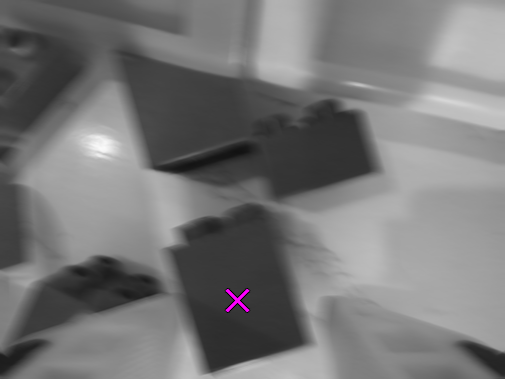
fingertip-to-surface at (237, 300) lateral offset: left: 0.2 inches
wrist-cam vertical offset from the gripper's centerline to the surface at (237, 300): up: 0.3 inches
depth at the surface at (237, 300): 3.5 inches
